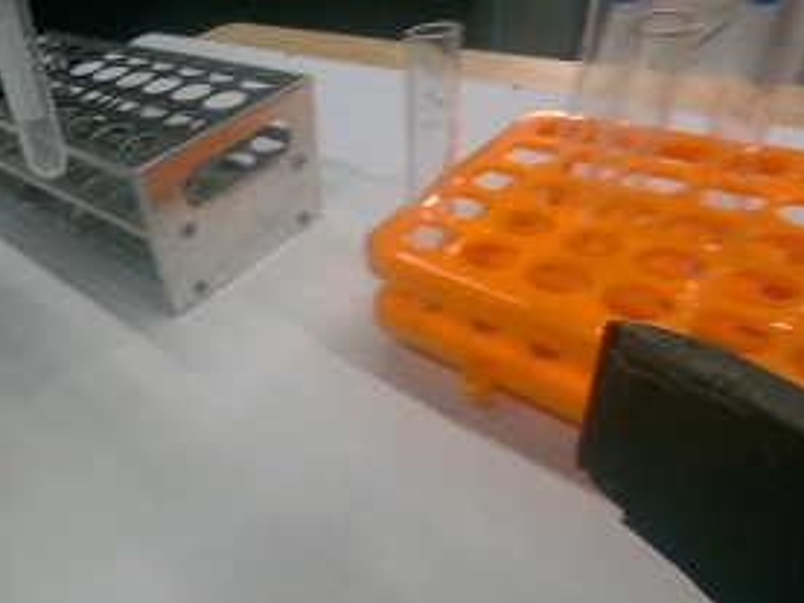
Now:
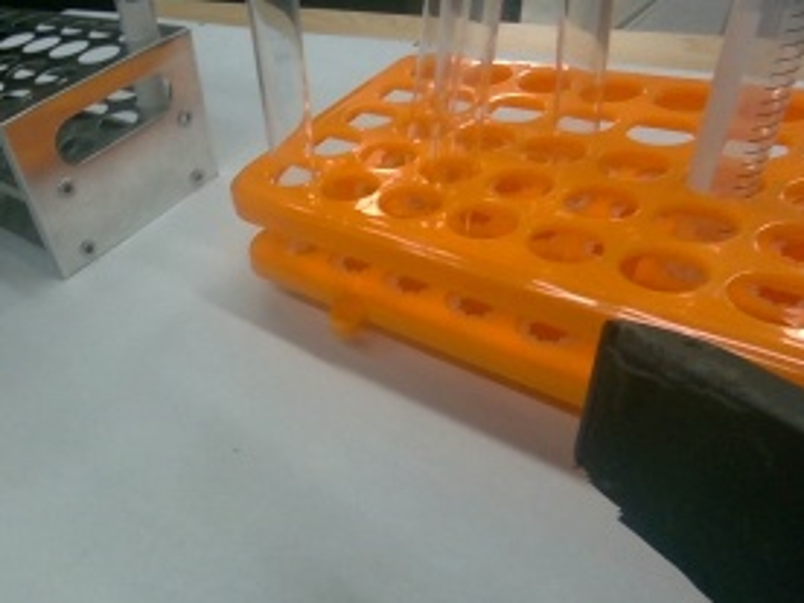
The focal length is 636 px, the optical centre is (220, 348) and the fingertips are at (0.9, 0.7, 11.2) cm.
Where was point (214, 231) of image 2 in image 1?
[327, 277]
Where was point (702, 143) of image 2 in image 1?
out of view
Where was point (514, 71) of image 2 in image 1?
[650, 135]
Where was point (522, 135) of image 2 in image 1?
[665, 208]
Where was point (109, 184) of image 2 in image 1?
[225, 226]
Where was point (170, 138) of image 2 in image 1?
[283, 181]
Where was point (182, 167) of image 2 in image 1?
[290, 208]
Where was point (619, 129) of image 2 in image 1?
[767, 207]
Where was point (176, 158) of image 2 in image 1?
[286, 200]
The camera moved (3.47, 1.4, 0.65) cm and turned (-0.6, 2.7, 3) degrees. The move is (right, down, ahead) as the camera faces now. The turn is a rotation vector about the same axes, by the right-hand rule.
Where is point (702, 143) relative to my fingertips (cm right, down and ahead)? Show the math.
In image 1: out of view, so can't triangulate
Depth by eye ≈ 16.4 cm
Right of the camera ≈ 12.6 cm
Down from the camera ≈ -5.4 cm
Offset = (right, down, depth) − fingertips = (12.6, -5.4, 16.4) − (0.9, 0.7, 11.2) = (11.7, -6.1, 5.2) cm
Is that point where the fingertips would close? no
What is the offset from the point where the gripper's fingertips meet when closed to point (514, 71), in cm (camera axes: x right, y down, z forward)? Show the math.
In image 1: (650, 135)
Lens distortion: small
Without the rotation = (650, 135) rotated by (0.6, -2.7, -3) degrees = (598, 113)
Shift in x = 598 − 514 = 84 px
Pixels from centre = 598 − 220 = 378 px
Depth = (focal length × move right − pixels from centre × move ahead) ÷ shift = (636 × 3.47 − 378 × 0.65) ÷ 84 = (2206.92 − 245.7) ÷ 84 = 1961.22 ÷ 84 = 23.3 cm
Right of the camera ≈ 10.9 cm
Down from the camera ≈ -10.3 cm
Offset = (right, down, depth) − fingertips = (10.9, -10.3, 23.3) − (0.9, 0.7, 11.2) = (10.0, -11.0, 12.1) cm
Is that point where the fingertips would close? no
